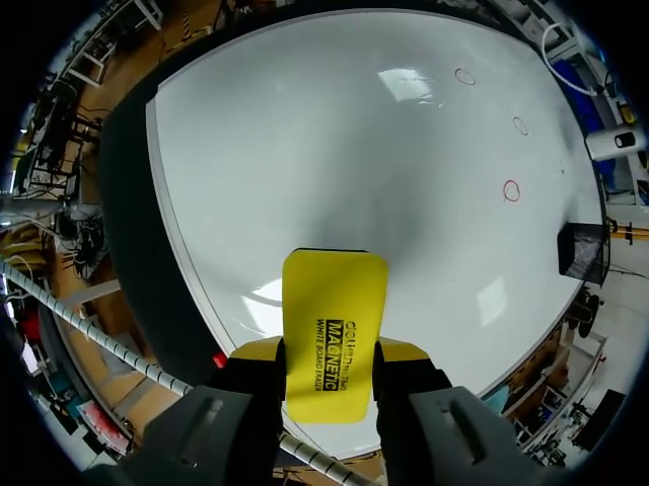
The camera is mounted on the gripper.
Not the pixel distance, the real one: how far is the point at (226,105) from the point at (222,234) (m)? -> 0.130 metres
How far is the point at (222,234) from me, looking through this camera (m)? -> 0.170 metres
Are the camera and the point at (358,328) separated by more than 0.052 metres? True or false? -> true
